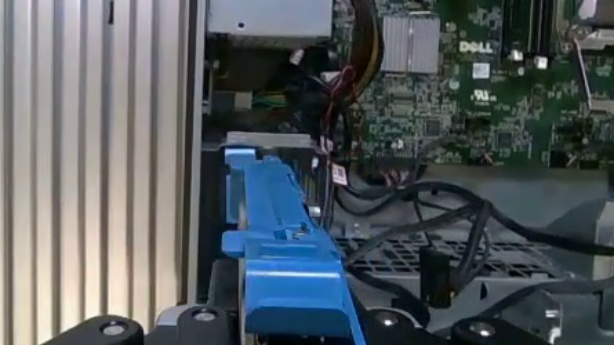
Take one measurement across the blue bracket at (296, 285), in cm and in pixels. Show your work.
Physical size ≈ 2.0 cm
Edge pixels: (243, 295), (345, 277)
Size in pixels = sqrt((345 - 243)^2 + (295 - 277)^2) = 104 px
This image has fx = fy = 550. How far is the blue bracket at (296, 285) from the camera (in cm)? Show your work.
Distance = focal length * physical size / size in pixels = 550 * 2.0 / 104 = 10.6 cm
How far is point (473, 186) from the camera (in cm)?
44.6
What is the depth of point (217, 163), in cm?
29.0
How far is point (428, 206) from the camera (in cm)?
44.4
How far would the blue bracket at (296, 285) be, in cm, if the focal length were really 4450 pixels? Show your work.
Distance = focal length * physical size / size in pixels = 4450 * 2.0 / 104 = 85.6 cm
